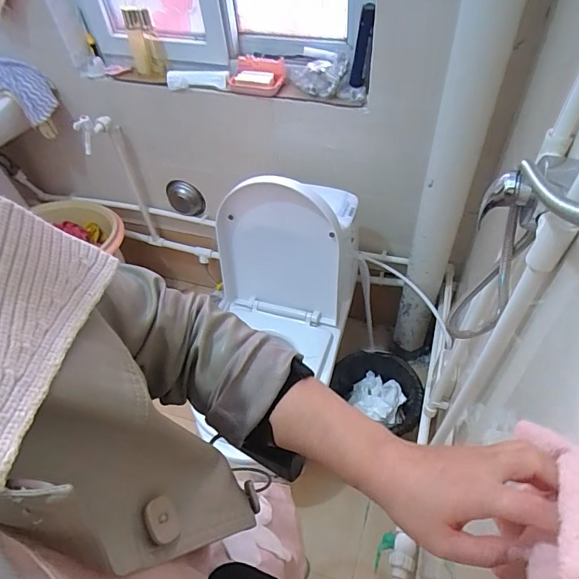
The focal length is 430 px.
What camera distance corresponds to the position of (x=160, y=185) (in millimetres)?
1554

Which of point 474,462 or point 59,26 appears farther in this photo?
point 59,26

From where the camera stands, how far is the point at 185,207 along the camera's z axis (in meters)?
1.560

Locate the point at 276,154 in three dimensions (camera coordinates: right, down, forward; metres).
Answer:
(-0.038, -0.410, 1.323)

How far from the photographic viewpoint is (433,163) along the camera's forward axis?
1.040 m

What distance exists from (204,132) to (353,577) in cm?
136.7

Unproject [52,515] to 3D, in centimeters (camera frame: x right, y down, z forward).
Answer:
(-9.6, 9.2, 18.1)

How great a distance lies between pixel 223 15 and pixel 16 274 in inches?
45.46

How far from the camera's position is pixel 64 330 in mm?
235

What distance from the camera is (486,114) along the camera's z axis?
3.042 feet

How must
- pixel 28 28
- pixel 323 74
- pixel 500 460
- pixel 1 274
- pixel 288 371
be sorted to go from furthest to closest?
pixel 28 28, pixel 323 74, pixel 288 371, pixel 500 460, pixel 1 274

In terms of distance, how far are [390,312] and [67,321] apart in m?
1.460

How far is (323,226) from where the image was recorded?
3.435 feet

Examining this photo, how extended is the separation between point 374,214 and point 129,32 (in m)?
0.862

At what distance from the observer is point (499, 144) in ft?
3.645

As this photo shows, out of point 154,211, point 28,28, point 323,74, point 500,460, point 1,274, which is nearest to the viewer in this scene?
point 1,274

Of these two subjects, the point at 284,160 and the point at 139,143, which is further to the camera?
the point at 139,143

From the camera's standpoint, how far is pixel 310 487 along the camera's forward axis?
4.199 ft

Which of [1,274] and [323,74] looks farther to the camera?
[323,74]

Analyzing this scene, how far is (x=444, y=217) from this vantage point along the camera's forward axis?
1.102 meters

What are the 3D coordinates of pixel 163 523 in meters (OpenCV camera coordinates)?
(-0.074, 0.138, 0.258)

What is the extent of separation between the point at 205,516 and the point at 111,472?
0.080 metres

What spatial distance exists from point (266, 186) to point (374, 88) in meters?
0.382
